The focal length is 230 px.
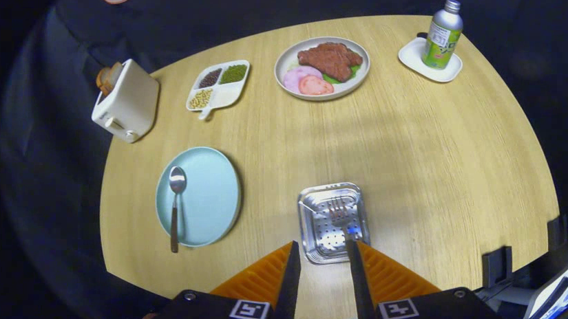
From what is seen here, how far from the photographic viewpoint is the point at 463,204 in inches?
10.06

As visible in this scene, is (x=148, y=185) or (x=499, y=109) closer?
(x=499, y=109)

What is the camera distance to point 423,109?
1.103ft

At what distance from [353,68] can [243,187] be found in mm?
341

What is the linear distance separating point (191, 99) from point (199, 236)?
373 mm

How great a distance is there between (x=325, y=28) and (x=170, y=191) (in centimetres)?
60.9

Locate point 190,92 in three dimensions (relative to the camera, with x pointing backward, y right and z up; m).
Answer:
(-0.542, -0.257, 0.199)

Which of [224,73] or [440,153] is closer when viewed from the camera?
[440,153]

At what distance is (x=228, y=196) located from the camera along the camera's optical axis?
15.06 inches

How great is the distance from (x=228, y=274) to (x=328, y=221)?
0.215 metres

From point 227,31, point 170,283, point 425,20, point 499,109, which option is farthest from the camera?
point 227,31

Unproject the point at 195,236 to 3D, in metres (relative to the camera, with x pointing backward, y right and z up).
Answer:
(-0.373, -0.168, -0.161)

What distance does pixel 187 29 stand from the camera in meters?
0.626

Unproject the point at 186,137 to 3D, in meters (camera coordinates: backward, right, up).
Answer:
(-0.492, -0.229, 0.055)

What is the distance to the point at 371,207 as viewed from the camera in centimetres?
30.6

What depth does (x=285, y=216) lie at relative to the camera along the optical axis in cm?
34.8

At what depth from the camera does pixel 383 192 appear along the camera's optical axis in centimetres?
30.9

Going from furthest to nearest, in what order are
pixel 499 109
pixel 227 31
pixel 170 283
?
pixel 227 31
pixel 170 283
pixel 499 109

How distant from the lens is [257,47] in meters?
0.566

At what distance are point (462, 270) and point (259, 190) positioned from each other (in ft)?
1.200

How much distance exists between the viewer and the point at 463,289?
2.19 inches

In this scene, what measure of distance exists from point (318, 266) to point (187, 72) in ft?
2.261

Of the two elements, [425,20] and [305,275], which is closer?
[305,275]
